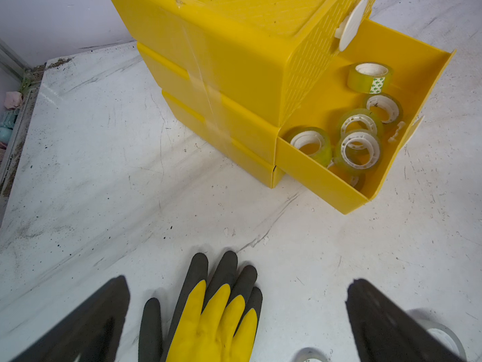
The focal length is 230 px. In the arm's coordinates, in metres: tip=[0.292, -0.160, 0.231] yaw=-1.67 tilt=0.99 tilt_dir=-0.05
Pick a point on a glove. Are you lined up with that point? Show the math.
Glove: pixel (213, 320)
Spot straight below the gripper: (253, 297)
Gap right in the picture: about -0.045 m
Gap up in the picture: about -0.022 m
Picture right, in the arm's axes = (cos(yaw), sin(yaw)) = (cos(-1.67), sin(-1.67)) = (-0.099, -0.995)
Picture up, in the arm's axes = (-sin(yaw), cos(yaw)) = (0.995, -0.099)
Move = gap right * picture right + gap up * picture up = -0.045 * (-0.099, -0.995) + (-0.022) * (0.995, -0.099) = (-0.017, 0.047) m
Target = tip + move = (0.292, -0.160) + (-0.017, 0.047) = (0.275, -0.113) m
Distance to move = sqrt((-0.017)^2 + 0.047^2) = 0.050 m
Lined up (within 0.02 m)? 0.050 >= 0.02, so no
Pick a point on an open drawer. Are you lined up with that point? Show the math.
Open drawer: pixel (314, 173)
Spot straight below the gripper: (253, 297)
Gap right in the picture: about 0.063 m
Gap up in the picture: about 0.092 m
Picture right, in the arm's axes = (cos(yaw), sin(yaw)) = (cos(-1.67), sin(-1.67)) = (-0.099, -0.995)
Picture up, in the arm's axes = (-sin(yaw), cos(yaw)) = (0.995, -0.099)
Move = gap right * picture right + gap up * picture up = 0.063 * (-0.099, -0.995) + 0.092 * (0.995, -0.099) = (0.085, -0.072) m
Target = tip + move = (0.292, -0.160) + (0.085, -0.072) = (0.377, -0.232) m
Distance to move = sqrt(0.085^2 + (-0.072)^2) = 0.111 m
Lined up (within 0.02 m)? 0.111 >= 0.02, so no
